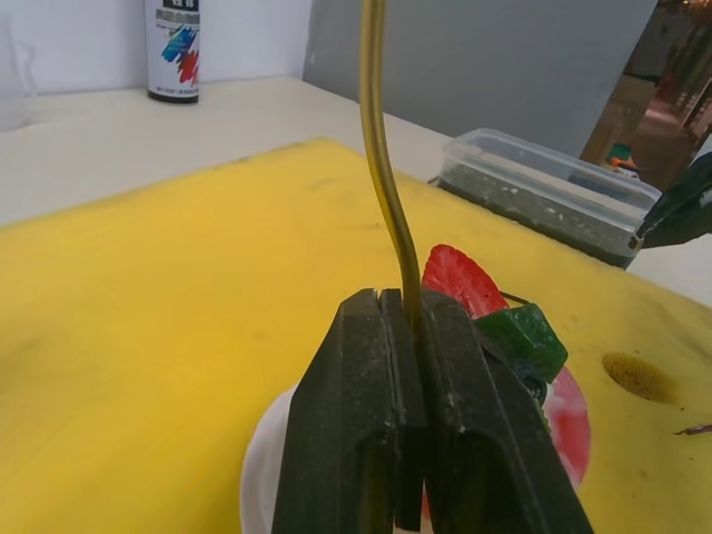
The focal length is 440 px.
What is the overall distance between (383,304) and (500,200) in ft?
1.22

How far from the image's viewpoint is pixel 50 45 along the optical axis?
458 mm

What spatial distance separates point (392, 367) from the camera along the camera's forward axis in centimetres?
6.5

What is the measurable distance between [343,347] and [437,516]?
0.03 m

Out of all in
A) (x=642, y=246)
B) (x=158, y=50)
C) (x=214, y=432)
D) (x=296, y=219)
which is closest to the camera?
(x=642, y=246)

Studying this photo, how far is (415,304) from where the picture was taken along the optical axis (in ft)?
0.27

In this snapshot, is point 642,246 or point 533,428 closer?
point 533,428

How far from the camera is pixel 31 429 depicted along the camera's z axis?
15.7 centimetres

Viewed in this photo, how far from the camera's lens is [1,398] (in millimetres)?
165

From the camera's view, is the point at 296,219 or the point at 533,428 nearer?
the point at 533,428

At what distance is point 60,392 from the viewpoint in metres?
0.17

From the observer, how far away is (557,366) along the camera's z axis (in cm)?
12.5

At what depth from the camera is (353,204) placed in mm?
373

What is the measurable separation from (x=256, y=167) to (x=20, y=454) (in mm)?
289

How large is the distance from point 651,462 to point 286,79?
30.27 inches

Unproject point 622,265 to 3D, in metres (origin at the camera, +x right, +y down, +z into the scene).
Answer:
(0.235, -0.004, 0.392)

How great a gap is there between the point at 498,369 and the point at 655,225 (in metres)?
0.10

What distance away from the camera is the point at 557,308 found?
0.31 meters

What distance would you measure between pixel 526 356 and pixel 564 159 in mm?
448

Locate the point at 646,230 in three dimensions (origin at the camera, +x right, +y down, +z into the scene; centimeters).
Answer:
(8.9, -1.2, 13.6)

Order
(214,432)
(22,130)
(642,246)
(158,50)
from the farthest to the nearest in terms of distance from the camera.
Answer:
(158,50), (22,130), (214,432), (642,246)

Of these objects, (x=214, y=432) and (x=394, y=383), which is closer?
(x=394, y=383)

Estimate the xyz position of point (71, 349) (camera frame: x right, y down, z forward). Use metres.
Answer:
(-0.126, 0.035, 0.190)
